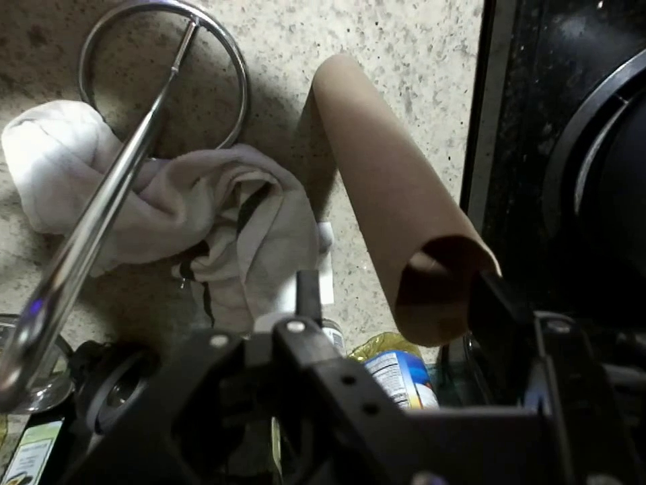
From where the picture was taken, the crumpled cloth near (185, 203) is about 38 centimetres away.
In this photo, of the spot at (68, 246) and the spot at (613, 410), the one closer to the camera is the spot at (613, 410).
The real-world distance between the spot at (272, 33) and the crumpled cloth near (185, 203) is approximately 15 centimetres.
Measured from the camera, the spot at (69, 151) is 38 centimetres away.
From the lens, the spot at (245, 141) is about 42 centimetres away.
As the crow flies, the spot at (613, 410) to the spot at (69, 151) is 39 centimetres.
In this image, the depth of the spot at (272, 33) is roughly 38 centimetres.
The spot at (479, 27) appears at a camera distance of 40 centimetres.
